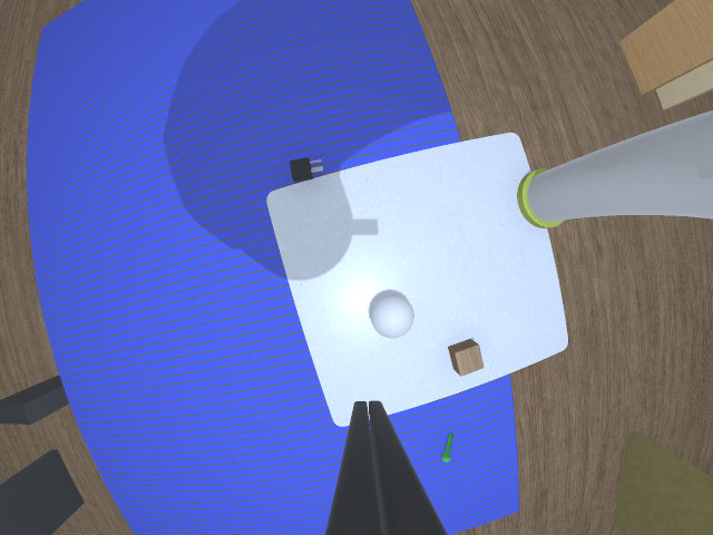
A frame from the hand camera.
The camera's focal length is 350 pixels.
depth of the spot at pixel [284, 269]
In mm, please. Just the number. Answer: 472
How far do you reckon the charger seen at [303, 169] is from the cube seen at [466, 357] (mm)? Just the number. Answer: 329
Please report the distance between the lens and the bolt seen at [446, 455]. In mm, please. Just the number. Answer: 477
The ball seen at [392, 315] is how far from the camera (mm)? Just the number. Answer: 421
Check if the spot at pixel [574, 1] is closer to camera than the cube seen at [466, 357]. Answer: No
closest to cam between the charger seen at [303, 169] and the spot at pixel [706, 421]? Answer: charger seen at [303, 169]
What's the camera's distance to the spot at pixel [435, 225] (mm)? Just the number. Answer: 475
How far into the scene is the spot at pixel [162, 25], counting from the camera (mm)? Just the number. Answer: 452
